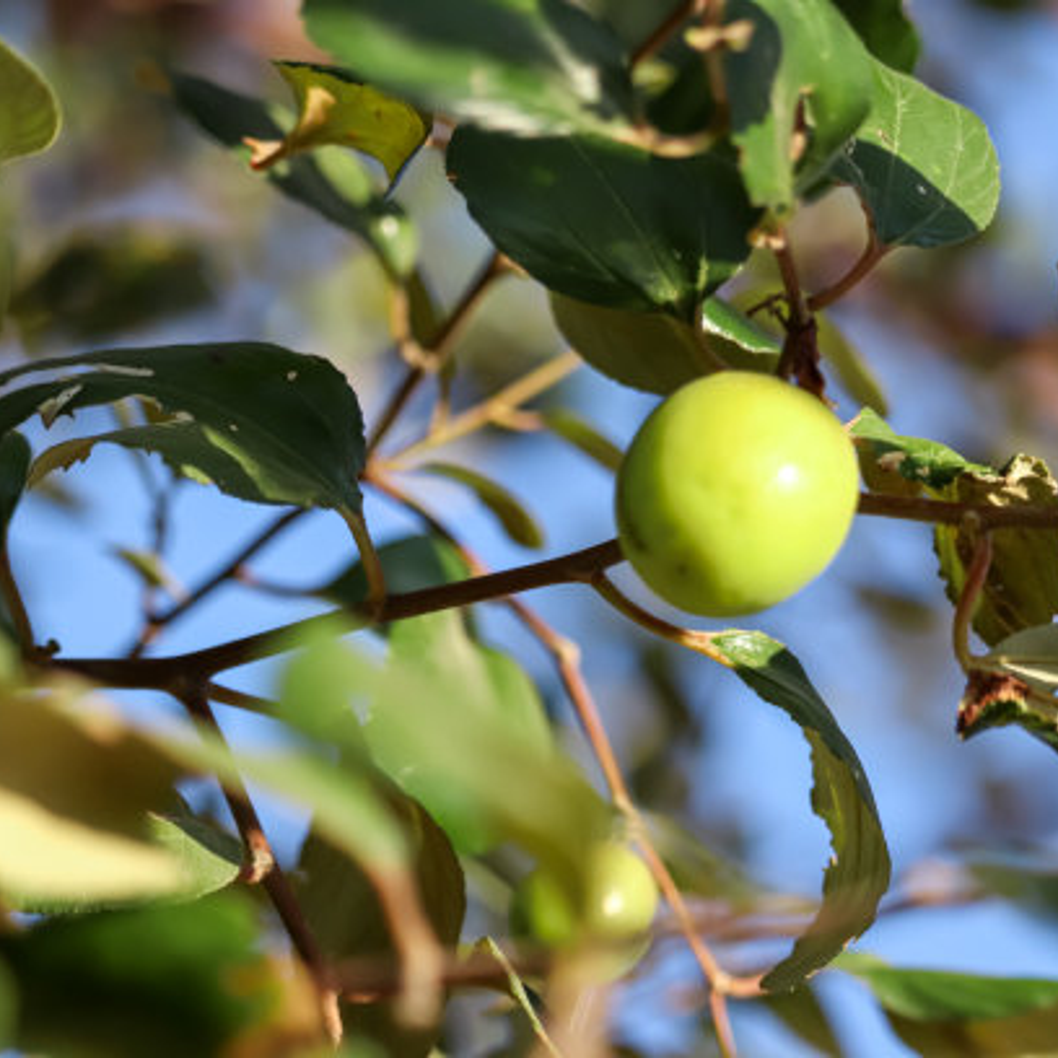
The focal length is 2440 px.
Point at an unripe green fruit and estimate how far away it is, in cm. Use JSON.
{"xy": [735, 493], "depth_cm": 22.7}
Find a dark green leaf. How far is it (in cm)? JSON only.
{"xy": [206, 421], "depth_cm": 25.0}
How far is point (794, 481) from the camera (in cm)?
22.9
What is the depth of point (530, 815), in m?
0.184
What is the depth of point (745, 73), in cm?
21.9
